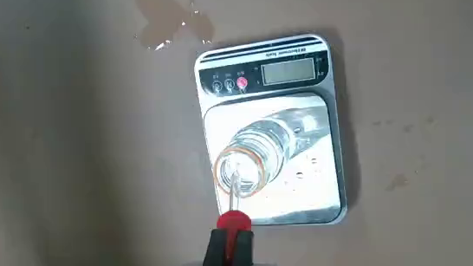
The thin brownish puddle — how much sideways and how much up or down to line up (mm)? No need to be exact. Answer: 93 mm left, 164 mm up
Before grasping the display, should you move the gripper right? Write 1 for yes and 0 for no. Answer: 1
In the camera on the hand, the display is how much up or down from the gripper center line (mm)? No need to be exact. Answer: 89 mm up
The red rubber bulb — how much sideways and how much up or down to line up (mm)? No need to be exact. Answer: 0 mm right, 9 mm up
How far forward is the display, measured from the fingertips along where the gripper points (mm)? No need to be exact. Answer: 202 mm
